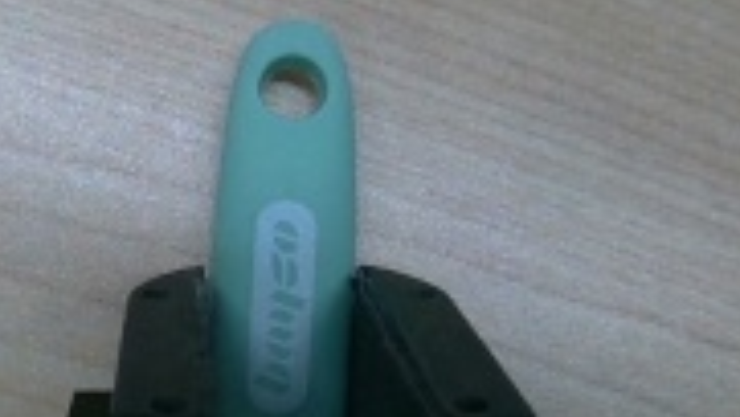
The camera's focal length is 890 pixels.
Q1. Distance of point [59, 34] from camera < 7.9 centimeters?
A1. no

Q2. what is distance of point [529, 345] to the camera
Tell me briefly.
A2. 11.7 centimeters from the camera.

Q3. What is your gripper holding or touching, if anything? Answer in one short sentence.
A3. It appears to be holding a mint-green handle between its jaws.

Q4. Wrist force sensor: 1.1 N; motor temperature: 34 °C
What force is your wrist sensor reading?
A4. It reads 1.1 N.

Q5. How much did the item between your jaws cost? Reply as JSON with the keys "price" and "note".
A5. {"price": null, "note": "The price can't be told from the photo."}

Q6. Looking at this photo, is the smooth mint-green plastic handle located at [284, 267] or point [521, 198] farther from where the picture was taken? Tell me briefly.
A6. Farther: point [521, 198]

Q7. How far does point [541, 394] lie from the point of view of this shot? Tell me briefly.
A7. 11.7 centimeters or so.

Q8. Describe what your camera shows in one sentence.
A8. A mint-green handle with a hole near its end and a pale label with lettering sits between two dark gripper jaws, above a light wood-grain surface.

